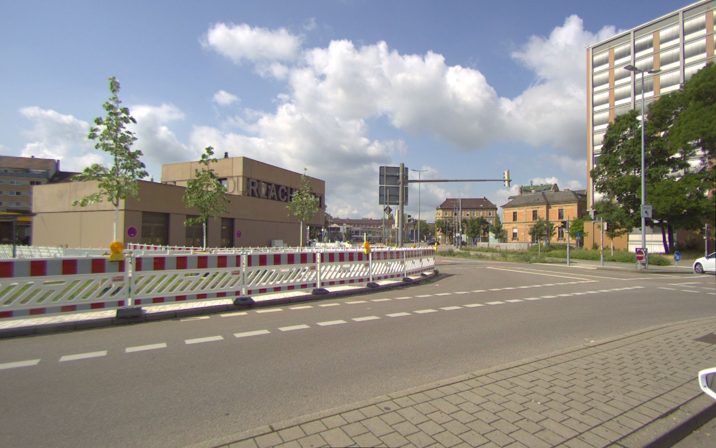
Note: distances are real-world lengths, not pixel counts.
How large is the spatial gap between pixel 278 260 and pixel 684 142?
49.8 m

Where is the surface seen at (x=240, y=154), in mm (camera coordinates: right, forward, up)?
(-9289, 28419, 5412)

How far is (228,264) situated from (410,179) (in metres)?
17.0

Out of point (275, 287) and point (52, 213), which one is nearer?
point (275, 287)

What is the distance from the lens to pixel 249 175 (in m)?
29.4

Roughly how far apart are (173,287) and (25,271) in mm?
4998

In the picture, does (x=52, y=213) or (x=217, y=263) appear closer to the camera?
(x=217, y=263)

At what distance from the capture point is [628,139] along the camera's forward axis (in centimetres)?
3948

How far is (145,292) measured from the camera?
9664 millimetres

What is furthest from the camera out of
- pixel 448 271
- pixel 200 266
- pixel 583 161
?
pixel 583 161

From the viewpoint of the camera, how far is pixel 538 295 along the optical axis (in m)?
9.46

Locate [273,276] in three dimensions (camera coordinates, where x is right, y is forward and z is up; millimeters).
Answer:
(-3357, 14111, -1837)

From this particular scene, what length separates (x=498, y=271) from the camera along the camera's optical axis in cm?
1683

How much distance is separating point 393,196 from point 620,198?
33.5 meters

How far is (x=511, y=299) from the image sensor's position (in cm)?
847

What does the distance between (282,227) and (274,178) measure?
4.28 metres

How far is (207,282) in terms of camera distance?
507 inches

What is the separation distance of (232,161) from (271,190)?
4.35 m

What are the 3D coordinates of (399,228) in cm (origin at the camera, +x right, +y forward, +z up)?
(243, 2300, -13)

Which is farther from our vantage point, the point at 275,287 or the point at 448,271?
the point at 448,271

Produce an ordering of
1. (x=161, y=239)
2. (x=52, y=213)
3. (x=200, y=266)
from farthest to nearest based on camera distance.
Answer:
(x=52, y=213) > (x=161, y=239) > (x=200, y=266)

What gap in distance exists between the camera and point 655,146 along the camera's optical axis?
38.3 metres

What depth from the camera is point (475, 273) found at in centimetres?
1588
